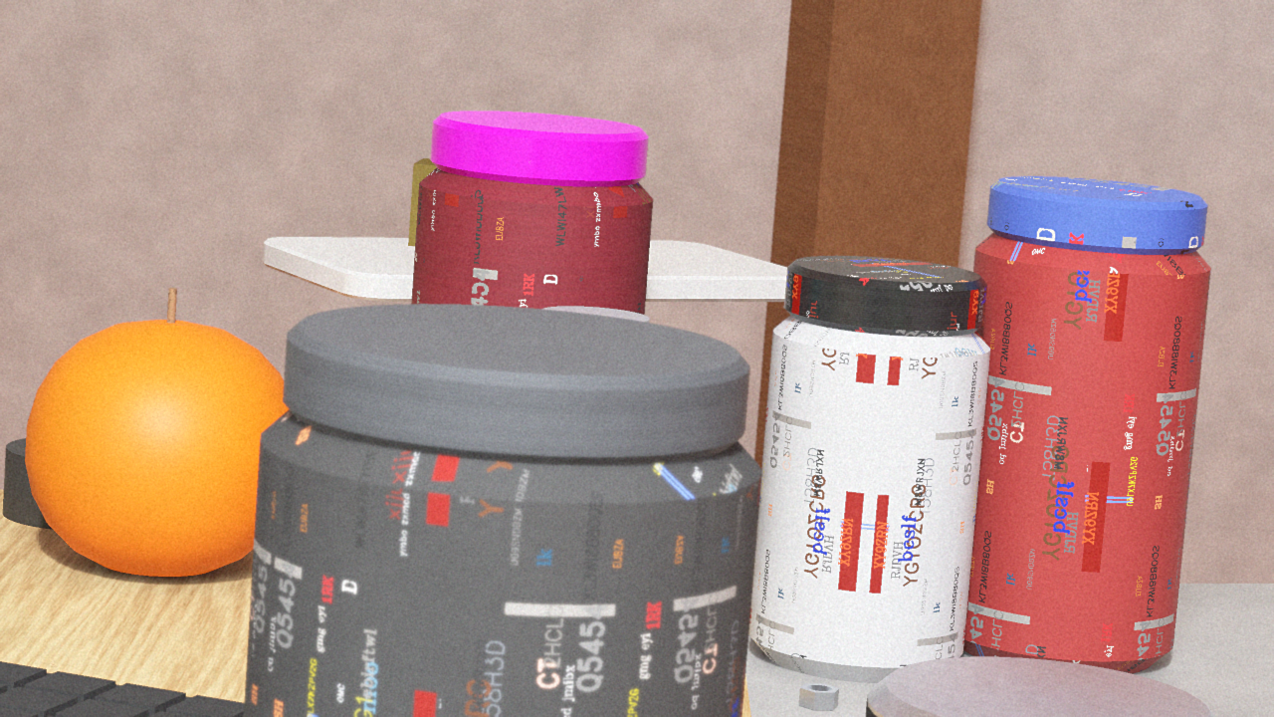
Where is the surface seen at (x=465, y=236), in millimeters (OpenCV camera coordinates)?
(-48, -34, 1003)

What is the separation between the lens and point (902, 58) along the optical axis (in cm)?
282.8

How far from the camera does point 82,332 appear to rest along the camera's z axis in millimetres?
3695

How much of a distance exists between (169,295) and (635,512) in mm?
492

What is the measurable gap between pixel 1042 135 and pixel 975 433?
250.7 cm

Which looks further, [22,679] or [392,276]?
[392,276]

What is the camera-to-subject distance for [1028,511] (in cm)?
101.2

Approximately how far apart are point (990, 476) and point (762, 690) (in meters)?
0.097

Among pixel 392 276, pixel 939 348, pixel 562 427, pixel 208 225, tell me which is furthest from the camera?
pixel 208 225

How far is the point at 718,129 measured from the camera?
11.597 ft

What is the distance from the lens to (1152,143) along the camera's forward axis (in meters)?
3.453

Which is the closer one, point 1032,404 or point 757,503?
point 757,503

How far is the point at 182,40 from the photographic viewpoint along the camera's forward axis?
3.632 meters

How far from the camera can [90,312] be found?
12.109ft

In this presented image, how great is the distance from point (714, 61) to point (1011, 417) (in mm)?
2534

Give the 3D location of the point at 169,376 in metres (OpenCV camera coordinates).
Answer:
(-0.134, 0.005, 1.026)

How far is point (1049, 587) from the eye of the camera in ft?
3.321

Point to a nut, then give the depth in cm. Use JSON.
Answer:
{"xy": [818, 696], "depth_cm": 95.8}
